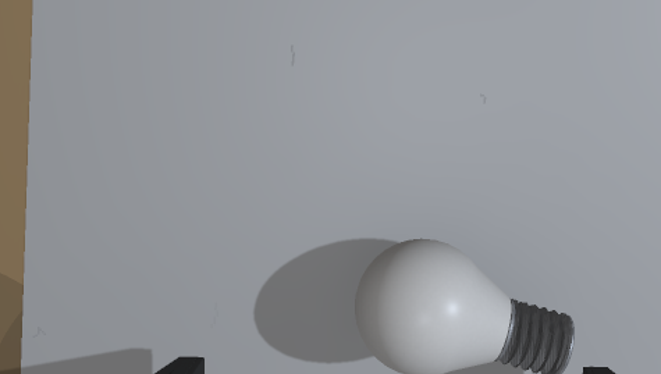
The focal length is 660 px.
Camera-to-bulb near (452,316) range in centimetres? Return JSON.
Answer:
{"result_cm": 12.3}
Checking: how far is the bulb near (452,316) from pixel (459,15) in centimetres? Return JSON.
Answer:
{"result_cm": 6.3}
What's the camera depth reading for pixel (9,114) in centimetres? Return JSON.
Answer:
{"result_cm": 15.3}
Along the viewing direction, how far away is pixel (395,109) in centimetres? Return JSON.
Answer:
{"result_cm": 14.4}
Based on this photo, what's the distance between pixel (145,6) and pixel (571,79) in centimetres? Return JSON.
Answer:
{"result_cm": 9.3}
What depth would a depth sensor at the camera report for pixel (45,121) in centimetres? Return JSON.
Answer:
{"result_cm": 15.2}
